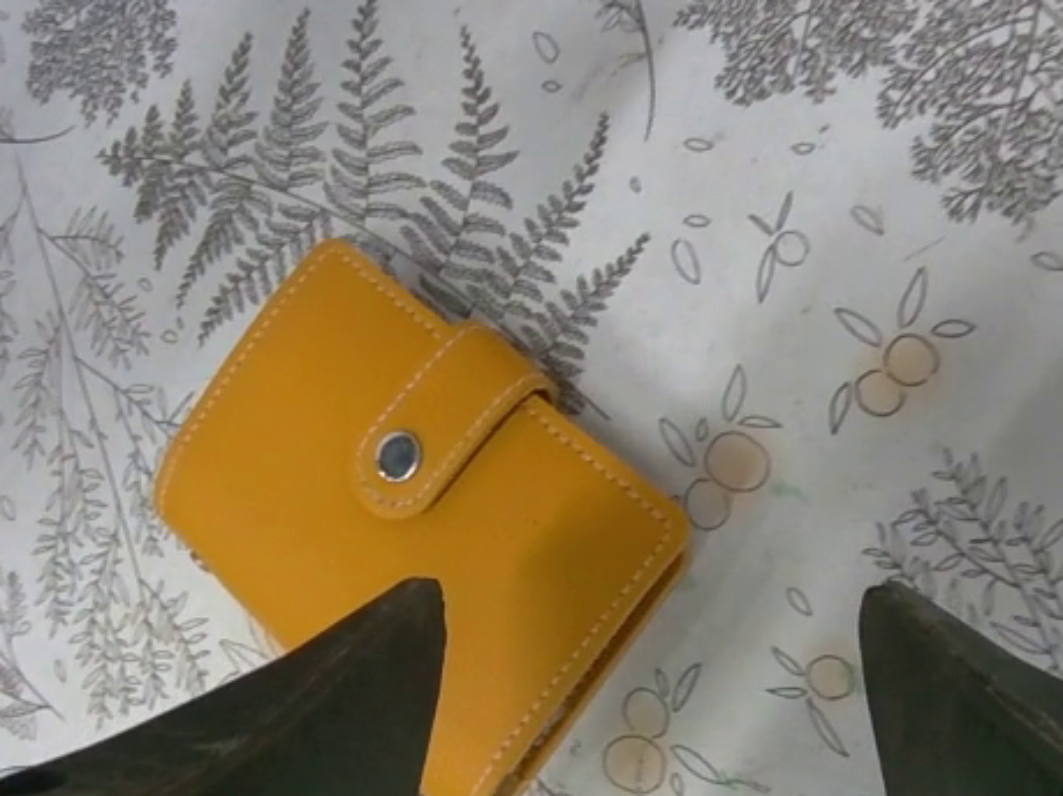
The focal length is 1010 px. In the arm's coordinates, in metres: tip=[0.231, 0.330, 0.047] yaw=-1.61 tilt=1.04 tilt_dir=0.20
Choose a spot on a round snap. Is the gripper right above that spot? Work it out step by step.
Round snap: pixel (397, 457)
Going straight down, the gripper lands at: (735, 602)
Offset right in the image ≈ -0.058 m
Offset up in the image ≈ 0.028 m
Image right, in the arm's axes = (cos(yaw), sin(yaw)) = (cos(-1.61), sin(-1.61)) = (-0.039, -0.999)
Image up, in the arm's axes = (-sin(yaw), cos(yaw)) = (0.999, -0.039)
Move = offset right × image right + offset up × image up = -0.058 × (-0.039, -0.999) + 0.028 × (0.999, -0.039) = (0.030, 0.057) m
Target = tip + move = (0.231, 0.330) + (0.030, 0.057) = (0.261, 0.387) m
Length of the move = √(0.030² + 0.057²) = 0.064 m
Lined up (within 0.02 m)? 0.064 ≥ 0.02, so no
